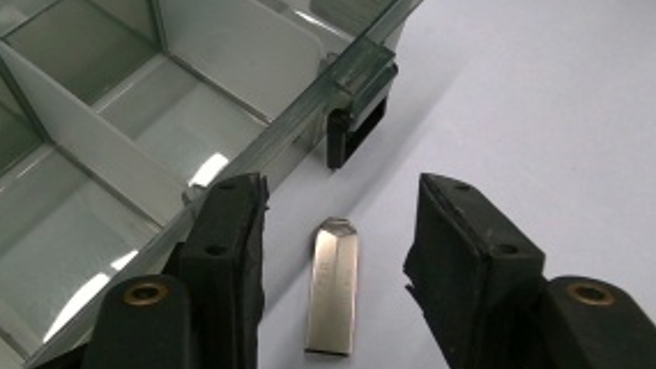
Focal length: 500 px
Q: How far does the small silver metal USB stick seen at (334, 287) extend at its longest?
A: 3.9 cm.
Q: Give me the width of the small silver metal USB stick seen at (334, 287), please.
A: 1.3 cm.
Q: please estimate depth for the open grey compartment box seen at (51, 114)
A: 12.7 cm.
